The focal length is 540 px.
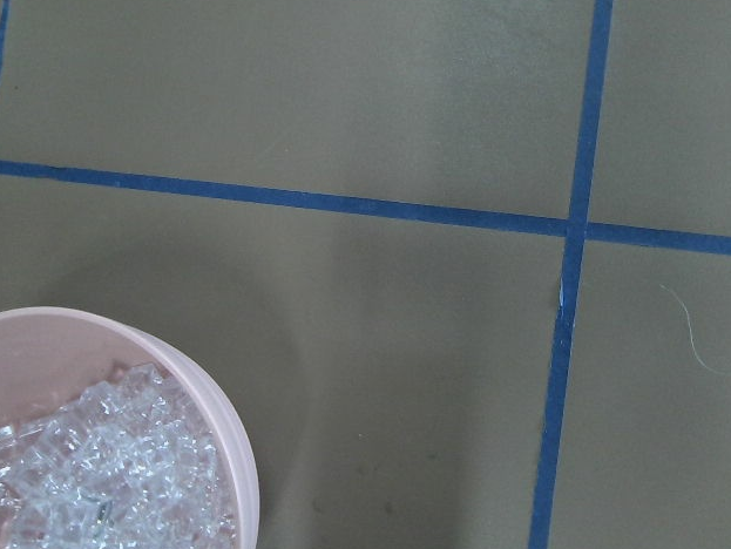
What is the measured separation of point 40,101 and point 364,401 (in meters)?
0.30

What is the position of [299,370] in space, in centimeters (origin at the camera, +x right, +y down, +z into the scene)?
(-4.0, 5.8, 32.8)

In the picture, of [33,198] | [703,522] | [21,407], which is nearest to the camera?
[703,522]

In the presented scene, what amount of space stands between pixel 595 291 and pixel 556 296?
0.02 m

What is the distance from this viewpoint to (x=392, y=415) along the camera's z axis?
0.32 m

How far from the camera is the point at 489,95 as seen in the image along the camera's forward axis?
323 millimetres

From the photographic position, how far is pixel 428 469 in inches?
12.22

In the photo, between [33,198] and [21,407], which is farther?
[33,198]

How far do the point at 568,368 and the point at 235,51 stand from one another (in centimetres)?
28.6

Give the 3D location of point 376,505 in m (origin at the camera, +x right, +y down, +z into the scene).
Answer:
(0.006, 0.133, 0.314)

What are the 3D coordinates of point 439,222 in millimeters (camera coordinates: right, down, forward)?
(44, -31, 322)

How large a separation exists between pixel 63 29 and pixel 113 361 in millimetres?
239

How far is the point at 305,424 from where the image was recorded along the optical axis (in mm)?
325

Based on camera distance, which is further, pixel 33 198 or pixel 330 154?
pixel 33 198

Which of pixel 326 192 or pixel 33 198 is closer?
pixel 326 192

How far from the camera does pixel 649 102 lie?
1.006ft

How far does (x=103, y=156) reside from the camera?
0.36m

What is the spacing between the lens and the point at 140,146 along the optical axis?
36.0 centimetres

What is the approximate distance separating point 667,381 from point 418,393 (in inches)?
5.33

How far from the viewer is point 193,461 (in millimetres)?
282

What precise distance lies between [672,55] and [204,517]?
361 mm

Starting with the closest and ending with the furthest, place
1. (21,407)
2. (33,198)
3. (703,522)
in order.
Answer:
1. (703,522)
2. (21,407)
3. (33,198)

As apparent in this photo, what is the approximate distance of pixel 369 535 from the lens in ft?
1.03
